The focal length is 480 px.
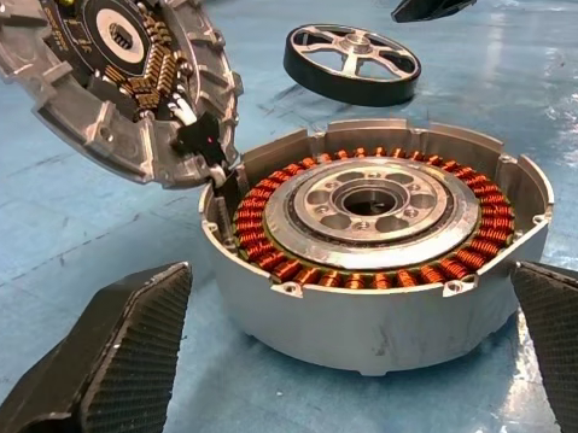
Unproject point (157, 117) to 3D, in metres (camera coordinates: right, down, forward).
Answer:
(-0.038, -0.029, 0.142)

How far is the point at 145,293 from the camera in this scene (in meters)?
0.082

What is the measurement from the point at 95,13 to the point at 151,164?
45mm

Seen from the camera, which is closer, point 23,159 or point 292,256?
point 292,256

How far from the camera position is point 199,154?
5.58 inches

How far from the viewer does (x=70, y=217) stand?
20.8 cm

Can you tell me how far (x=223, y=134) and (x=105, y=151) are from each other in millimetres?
55

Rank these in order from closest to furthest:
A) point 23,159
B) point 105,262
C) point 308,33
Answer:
point 105,262, point 23,159, point 308,33

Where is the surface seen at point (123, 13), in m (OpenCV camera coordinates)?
(-0.047, -0.058, 0.141)

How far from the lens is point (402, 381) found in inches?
4.66

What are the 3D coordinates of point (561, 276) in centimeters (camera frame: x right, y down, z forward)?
(5.1, 1.1, 8.6)

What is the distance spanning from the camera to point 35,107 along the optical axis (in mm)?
100

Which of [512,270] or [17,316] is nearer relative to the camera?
[512,270]

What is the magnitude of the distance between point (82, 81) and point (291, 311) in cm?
7.5

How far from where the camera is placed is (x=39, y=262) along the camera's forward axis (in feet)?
0.594

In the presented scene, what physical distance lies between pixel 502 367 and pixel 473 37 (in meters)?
0.361

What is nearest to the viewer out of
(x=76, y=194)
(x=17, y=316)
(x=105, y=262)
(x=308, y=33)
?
(x=17, y=316)

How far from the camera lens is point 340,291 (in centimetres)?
9.8

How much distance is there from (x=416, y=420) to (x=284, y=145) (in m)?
0.100

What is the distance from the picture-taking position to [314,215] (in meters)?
0.135

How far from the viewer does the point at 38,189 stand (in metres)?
0.235

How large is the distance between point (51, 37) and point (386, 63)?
20.9 cm

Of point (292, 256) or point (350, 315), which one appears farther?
point (292, 256)
